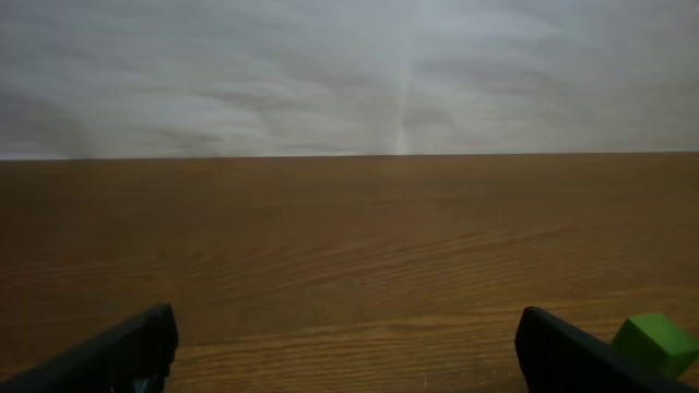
If I wanted my jaws lined up with the green cube, how far would I slide sideways?
Options: 7.0 in right | 7.0 in left
=> 7.0 in right
How far does the arm still need to advance before the fingertips are even with the green cube?
Options: 3.5 in | 7.2 in
=> 3.5 in
